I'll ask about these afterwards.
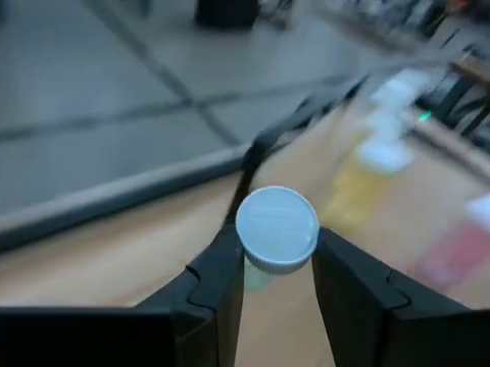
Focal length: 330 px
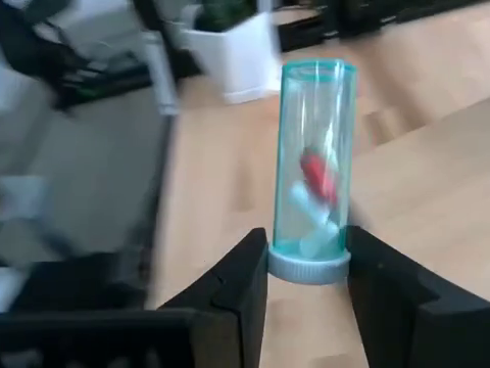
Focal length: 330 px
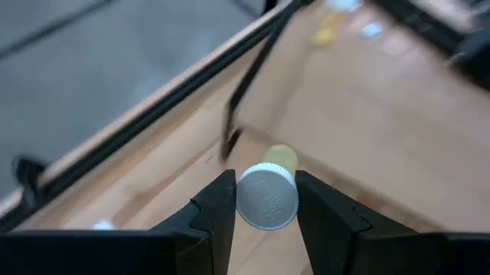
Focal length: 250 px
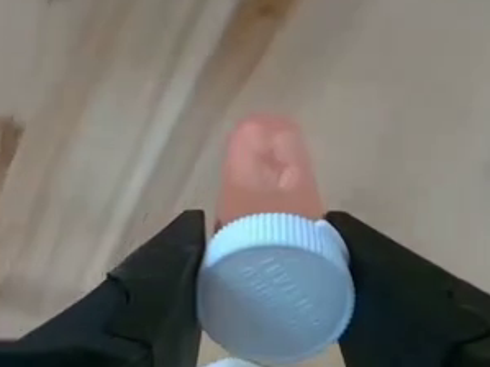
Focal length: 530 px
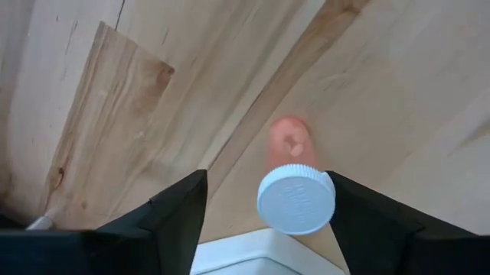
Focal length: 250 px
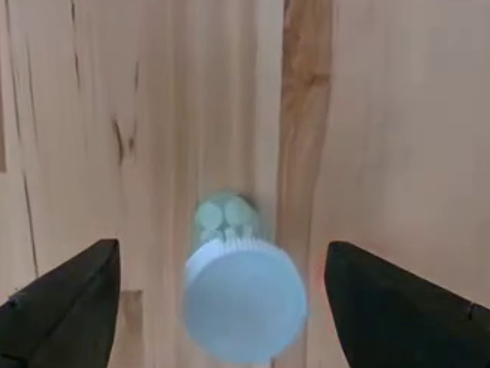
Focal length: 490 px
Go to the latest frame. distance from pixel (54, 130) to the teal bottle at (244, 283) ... 8.0 centimeters.
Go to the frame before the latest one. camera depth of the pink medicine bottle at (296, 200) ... 7.8 centimeters.
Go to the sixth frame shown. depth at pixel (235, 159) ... 15.2 centimeters.
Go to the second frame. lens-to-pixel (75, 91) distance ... 74.5 centimeters.
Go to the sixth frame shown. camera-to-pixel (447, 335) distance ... 6.9 centimeters.
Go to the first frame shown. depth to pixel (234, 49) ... 318.1 centimeters.
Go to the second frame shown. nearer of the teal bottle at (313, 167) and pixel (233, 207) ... The teal bottle at (313, 167).
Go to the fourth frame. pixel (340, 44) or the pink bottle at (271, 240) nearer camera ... The pink bottle at (271, 240).
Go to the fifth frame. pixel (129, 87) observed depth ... 13.3 centimeters.
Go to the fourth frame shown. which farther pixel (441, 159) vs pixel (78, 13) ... Pixel (441, 159).
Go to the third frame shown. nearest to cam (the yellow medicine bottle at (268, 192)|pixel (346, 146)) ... The yellow medicine bottle at (268, 192).
